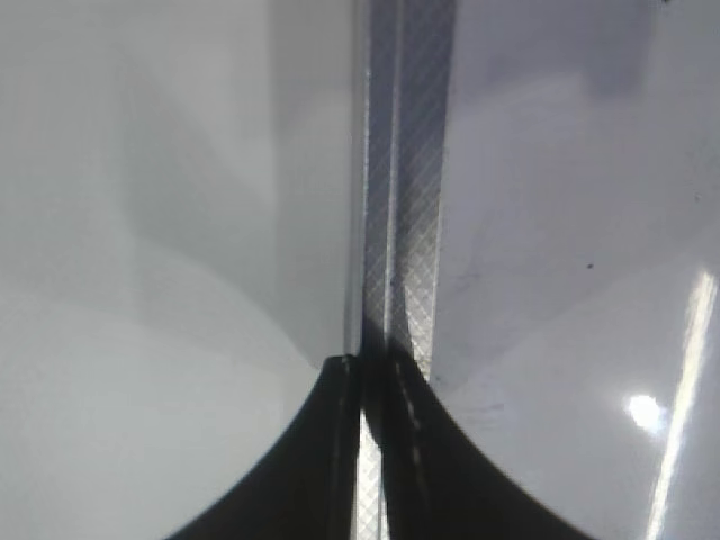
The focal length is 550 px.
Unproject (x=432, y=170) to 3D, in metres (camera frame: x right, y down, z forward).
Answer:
(0.014, -0.016, 0.107)

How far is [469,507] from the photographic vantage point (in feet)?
0.218

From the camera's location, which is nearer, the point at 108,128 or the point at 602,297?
the point at 108,128

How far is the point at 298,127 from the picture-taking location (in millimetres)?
104

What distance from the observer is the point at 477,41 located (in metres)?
0.099

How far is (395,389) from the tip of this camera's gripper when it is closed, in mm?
23

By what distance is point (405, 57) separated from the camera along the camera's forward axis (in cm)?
10.0

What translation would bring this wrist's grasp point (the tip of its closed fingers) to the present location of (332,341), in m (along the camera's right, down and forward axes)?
(-0.009, -0.016, 0.001)

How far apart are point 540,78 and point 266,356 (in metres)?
0.079

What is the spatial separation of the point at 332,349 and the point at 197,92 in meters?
0.059

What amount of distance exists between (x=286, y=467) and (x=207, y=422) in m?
0.055

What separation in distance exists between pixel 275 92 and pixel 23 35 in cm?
4.3

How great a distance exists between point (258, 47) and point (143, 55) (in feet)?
0.065

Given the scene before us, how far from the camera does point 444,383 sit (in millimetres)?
124

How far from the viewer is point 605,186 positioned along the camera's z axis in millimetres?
113

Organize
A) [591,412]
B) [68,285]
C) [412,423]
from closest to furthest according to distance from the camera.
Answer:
[412,423] < [68,285] < [591,412]

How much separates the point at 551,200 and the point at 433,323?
0.115 ft

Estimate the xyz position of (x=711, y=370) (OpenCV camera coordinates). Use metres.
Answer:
(0.083, 0.028, 0.132)

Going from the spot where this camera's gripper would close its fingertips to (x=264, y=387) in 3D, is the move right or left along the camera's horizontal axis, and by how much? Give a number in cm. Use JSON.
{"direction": "left", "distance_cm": 2.4}

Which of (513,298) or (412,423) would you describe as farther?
(513,298)

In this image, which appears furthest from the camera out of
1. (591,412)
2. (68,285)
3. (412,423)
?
(591,412)

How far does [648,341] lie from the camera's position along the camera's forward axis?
0.127m

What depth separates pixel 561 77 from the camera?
0.340 ft

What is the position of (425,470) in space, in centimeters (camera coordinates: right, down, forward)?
(0.9, 3.0, 7.5)

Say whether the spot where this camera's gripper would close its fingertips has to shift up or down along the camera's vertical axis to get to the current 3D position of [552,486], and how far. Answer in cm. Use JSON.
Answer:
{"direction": "down", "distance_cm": 2.3}

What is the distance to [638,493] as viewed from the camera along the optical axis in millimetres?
143
